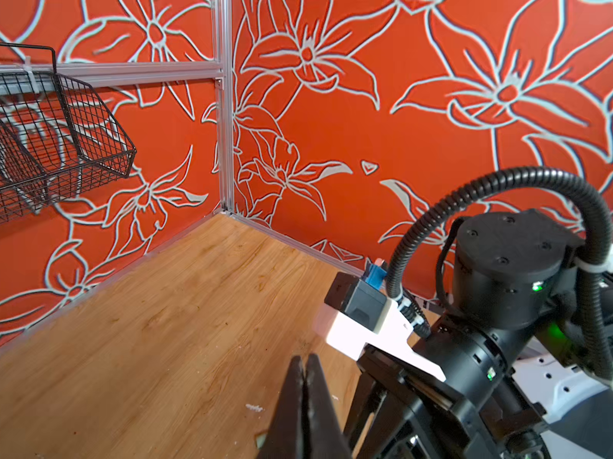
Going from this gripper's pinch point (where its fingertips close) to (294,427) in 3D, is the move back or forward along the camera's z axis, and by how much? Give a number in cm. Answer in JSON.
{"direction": "back", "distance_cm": 3.0}

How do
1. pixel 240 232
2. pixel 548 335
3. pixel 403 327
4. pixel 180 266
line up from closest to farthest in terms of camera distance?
pixel 403 327
pixel 548 335
pixel 180 266
pixel 240 232

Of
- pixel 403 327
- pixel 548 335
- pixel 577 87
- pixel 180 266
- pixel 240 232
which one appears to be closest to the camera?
pixel 403 327

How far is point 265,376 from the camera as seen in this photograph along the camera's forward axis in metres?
0.473

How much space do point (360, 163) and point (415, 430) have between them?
549 mm

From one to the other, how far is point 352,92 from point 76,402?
0.731 m

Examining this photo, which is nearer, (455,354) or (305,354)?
(455,354)

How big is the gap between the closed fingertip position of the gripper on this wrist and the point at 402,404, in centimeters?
12.1

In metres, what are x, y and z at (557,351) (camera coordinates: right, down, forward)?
(0.199, 0.090, 0.212)

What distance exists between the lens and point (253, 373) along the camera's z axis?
473 mm

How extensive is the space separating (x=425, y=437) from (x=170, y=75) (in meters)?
0.687

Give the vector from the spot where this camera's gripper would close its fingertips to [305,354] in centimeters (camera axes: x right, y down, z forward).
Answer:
(0.1, 18.1, 42.0)

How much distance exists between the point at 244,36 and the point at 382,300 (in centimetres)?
70.0

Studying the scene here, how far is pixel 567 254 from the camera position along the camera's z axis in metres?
0.165

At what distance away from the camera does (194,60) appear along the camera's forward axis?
23.52 inches

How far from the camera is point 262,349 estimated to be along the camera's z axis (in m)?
0.510

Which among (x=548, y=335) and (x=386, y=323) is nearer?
(x=386, y=323)

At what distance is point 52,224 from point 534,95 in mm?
891

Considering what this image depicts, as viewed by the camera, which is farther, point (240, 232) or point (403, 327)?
point (240, 232)

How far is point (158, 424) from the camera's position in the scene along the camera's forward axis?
39.6cm

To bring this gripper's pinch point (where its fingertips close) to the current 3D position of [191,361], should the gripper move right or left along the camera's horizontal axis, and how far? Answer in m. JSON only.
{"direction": "left", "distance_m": 0.207}

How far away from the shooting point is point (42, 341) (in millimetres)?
459

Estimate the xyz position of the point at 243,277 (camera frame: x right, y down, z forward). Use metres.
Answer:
(-0.156, 0.111, 0.642)

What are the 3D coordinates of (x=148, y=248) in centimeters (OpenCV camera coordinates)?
(-42.0, 4.7, 67.7)

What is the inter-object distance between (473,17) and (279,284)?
62.1 centimetres

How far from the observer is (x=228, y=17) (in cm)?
61.5

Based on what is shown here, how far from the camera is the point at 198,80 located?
634 mm
